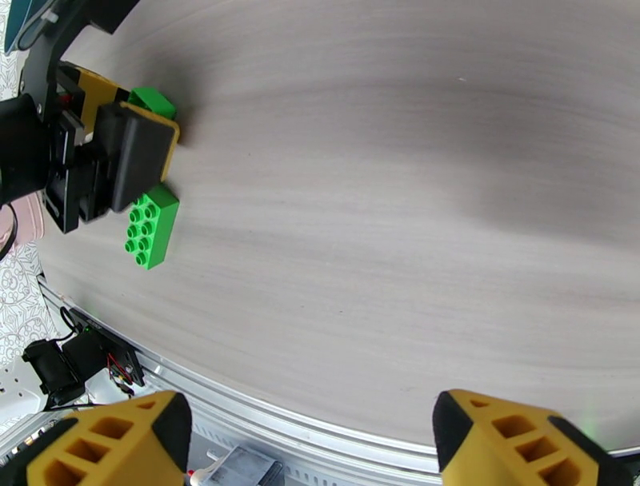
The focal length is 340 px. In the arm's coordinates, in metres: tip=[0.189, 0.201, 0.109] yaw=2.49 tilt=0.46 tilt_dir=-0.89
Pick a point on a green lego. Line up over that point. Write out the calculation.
Green lego: at (152, 217)
Where the gripper would land: (404, 277)
Offset right in the image ≈ -0.164 m
Offset up in the image ≈ 0.022 m
Image right, in the arm's axes = (cos(yaw), sin(yaw)) = (cos(2.49), sin(2.49)) = (-0.795, 0.606)
Image up, in the arm's axes = (-sin(yaw), cos(yaw)) = (-0.606, -0.795)
Move = offset right × image right + offset up × image up = -0.164 × (-0.795, 0.606) + 0.022 × (-0.606, -0.795) = (0.117, -0.117) m
Goal = tip + move = (0.189, 0.201) + (0.117, -0.117) = (0.306, 0.084) m
Length of the move = √(0.117² + (-0.117)²) = 0.165 m
Already lined up (within 0.02 m)? 0.165 ≥ 0.02, so no
